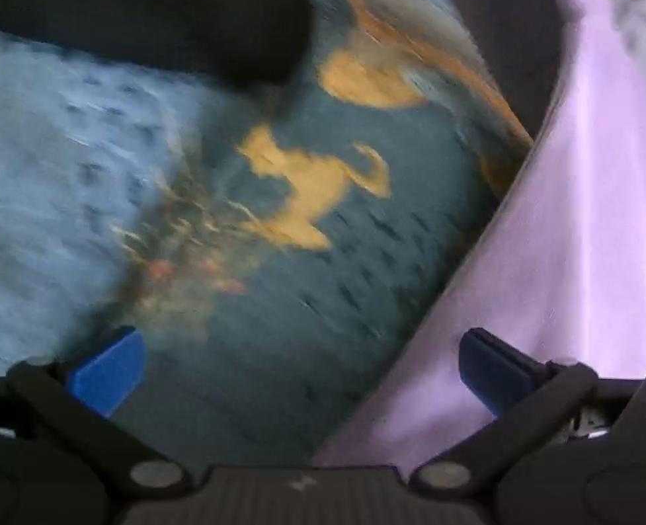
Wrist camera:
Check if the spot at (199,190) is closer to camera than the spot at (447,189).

Yes.

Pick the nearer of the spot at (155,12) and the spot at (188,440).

spot at (188,440)

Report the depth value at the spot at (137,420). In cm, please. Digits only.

18.1

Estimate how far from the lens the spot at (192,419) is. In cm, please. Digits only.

18.6

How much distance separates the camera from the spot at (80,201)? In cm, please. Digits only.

19.0

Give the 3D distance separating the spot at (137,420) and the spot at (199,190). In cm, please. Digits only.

13.5

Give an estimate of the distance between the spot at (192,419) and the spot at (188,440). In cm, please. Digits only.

0.9

